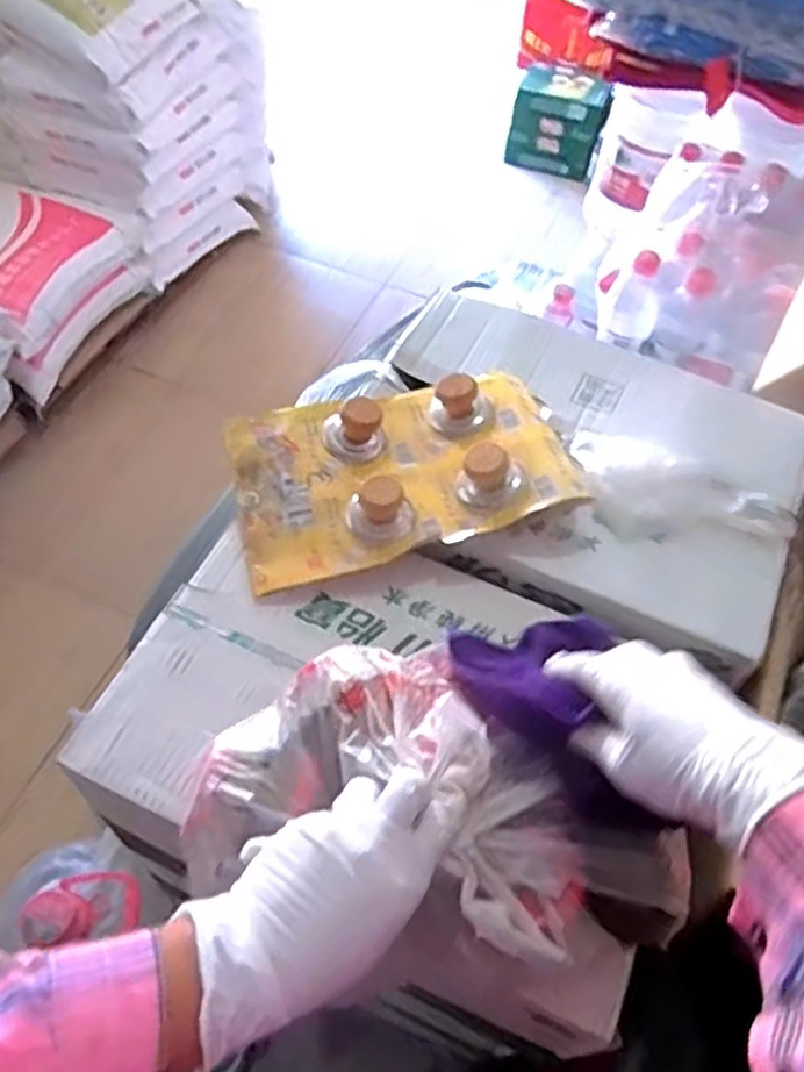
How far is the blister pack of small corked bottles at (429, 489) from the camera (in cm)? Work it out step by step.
Edge pixels: (238, 528), (564, 444)
Actual span ≈ 27.3 cm
Span in the image = √((564 − 238)² + (528 − 444)²) = 337 px
Focal length ≈ 820 px
Distance from the camera = focal length × actual span / span in the image = 820 × 27.3 / 337 = 66.4 cm
